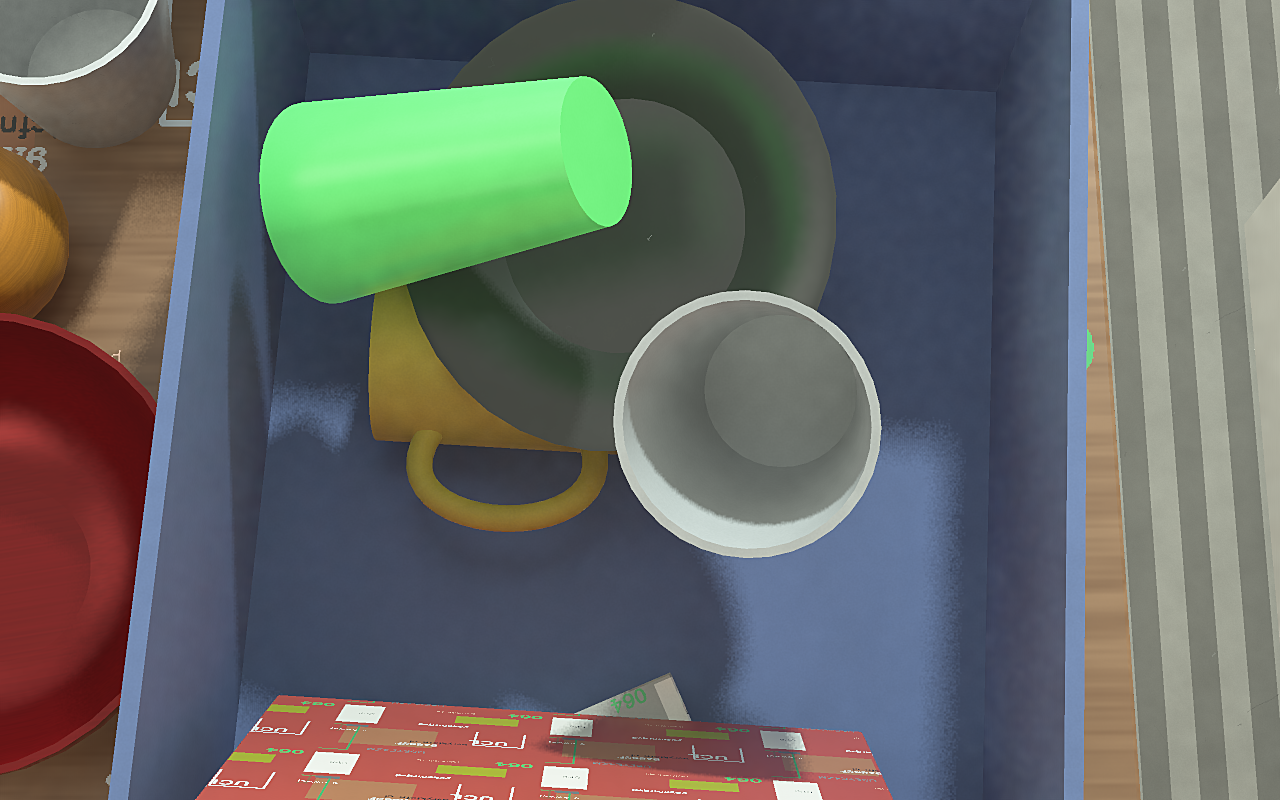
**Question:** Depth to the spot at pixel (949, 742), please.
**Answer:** About 85.7 cm.

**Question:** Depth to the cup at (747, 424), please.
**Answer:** Approximately 78.1 cm.

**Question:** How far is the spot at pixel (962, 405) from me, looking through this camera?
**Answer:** Approximately 89.3 cm.

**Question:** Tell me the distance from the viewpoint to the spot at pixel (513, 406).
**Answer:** It's roughly 81.2 cm from the lens.

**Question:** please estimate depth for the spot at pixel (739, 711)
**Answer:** 86.0 cm.

